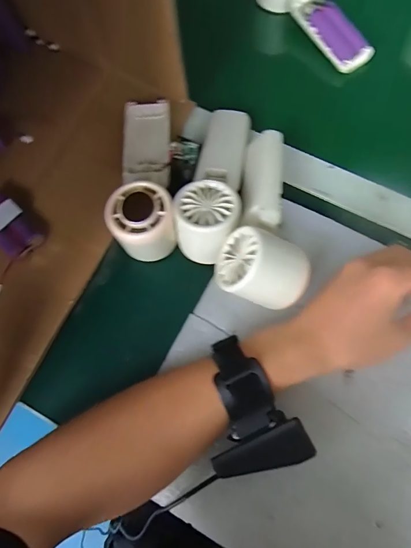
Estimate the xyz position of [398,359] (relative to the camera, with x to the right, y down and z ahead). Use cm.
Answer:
(16.2, 7.2, 29.9)

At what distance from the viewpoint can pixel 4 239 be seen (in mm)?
316

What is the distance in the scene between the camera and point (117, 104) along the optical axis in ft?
1.220

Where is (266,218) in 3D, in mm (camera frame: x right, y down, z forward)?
(50, -45, 290)

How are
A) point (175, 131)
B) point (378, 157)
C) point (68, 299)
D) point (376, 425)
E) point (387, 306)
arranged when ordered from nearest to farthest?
1. point (387, 306)
2. point (376, 425)
3. point (68, 299)
4. point (175, 131)
5. point (378, 157)

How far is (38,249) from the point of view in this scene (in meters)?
0.323

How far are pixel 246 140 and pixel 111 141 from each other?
0.466 ft

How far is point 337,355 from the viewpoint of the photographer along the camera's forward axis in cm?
25.1

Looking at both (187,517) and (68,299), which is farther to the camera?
(68,299)

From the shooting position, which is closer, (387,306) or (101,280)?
(387,306)

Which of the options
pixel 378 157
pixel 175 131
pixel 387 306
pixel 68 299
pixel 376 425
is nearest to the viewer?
pixel 387 306

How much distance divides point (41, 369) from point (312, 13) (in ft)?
1.511

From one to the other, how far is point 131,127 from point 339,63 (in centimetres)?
24.3

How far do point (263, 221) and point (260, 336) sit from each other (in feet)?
0.303

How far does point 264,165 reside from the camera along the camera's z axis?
0.319 meters

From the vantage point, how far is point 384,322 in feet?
0.831

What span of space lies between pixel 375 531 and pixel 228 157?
33.3 centimetres

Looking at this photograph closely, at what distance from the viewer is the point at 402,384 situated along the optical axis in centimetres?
29.4

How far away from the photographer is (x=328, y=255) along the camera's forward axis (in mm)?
321

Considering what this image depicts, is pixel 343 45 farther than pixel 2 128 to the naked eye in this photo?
Yes

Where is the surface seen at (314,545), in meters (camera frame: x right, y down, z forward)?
(0.081, 0.203, 0.265)

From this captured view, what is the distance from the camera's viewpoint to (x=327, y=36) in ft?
1.293

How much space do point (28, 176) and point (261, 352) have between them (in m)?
0.281
